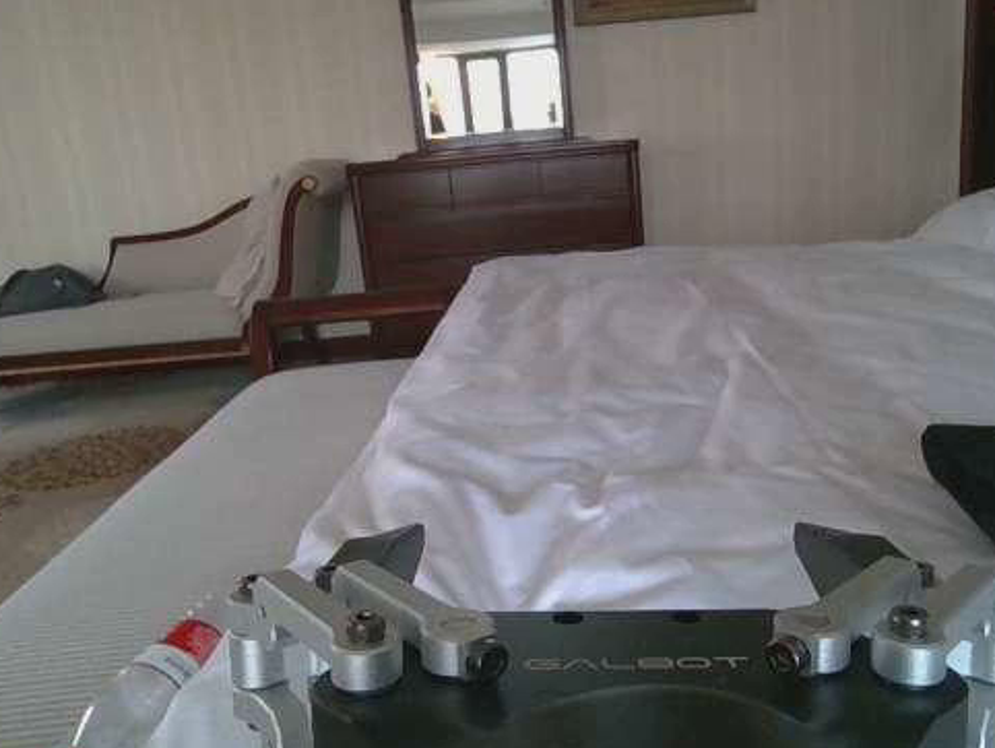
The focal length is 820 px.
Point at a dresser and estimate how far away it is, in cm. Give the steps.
Position in the image: (436, 213)
Opposite edges: (358, 226), (637, 199)
Size in the image = √((637 − 358)² + (226 − 199)²) = 280 px
Physical size ≈ 112.9 cm
Distance from the camera = focal length × physical size ÷ size in the image = 820 × 112.9 ÷ 280 = 330.6 cm
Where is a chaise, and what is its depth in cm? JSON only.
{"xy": [162, 317], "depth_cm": 308.4}
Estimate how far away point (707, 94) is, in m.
3.683
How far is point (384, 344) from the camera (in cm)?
324.6
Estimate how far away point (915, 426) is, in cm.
69.9
